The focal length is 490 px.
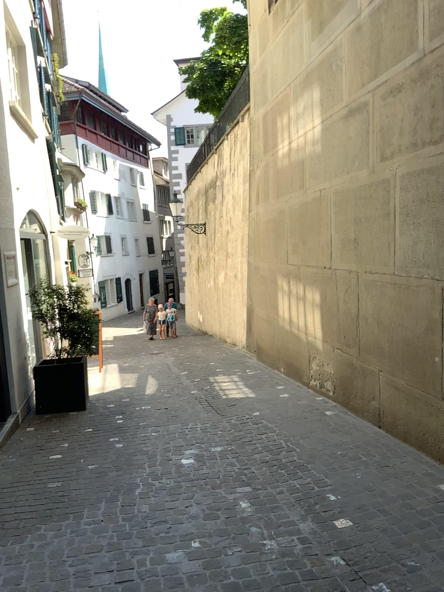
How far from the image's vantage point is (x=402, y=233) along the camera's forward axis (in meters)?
4.02

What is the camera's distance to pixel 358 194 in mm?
4766

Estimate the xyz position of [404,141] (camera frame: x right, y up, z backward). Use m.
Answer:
(1.44, 1.22, -3.92)

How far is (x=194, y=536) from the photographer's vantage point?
293 cm

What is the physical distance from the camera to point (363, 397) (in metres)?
4.93

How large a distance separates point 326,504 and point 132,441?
7.09ft

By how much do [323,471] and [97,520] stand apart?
1.69 meters

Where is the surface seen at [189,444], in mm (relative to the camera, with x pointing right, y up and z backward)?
(-310, -1393, -4594)

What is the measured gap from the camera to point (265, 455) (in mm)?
4207

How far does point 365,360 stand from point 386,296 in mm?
800

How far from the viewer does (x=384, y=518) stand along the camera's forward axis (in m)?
3.01

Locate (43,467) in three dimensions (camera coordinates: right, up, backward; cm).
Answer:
(-153, -148, -423)

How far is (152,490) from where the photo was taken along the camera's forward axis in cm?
362

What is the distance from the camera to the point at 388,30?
4.12 meters

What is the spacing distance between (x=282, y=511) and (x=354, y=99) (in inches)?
148

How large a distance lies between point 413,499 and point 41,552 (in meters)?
2.31

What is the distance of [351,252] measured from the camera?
4980mm
